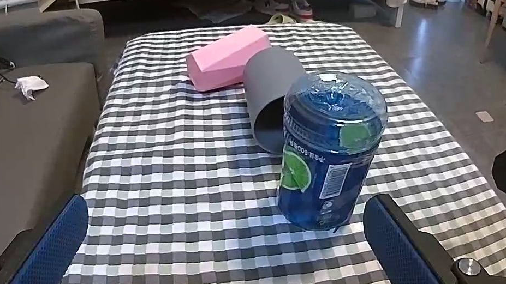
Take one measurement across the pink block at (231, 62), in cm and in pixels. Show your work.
Real size ≈ 5.8 cm
Opposite edges: (220, 38), (240, 81)
Size in the image = √((240 - 220)² + (81 - 38)²) = 47 px
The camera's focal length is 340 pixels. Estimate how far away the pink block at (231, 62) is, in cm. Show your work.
Depth = focal length × real size / size in the image = 340 × 5.8 / 47 = 42.0 cm
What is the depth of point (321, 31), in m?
0.564
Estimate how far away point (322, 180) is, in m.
0.212
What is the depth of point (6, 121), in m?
0.705
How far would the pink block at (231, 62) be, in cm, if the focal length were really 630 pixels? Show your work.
Depth = focal length × real size / size in the image = 630 × 5.8 / 47 = 77.7 cm
